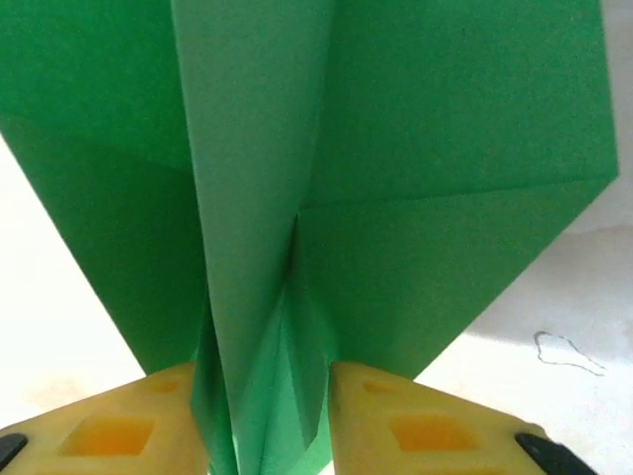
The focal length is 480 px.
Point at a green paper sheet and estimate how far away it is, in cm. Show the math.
Location: (299, 132)
Endpoints: (41, 199), (591, 199)
Apparent span = 591 - 41 = 550 px
Real span ≈ 9.3 cm
Depth = focal length * real span / apparent span = 480 * 9.3 / 550 = 8.1 cm
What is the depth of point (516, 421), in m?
0.067
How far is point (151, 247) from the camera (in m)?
0.079
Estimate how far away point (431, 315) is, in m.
0.096
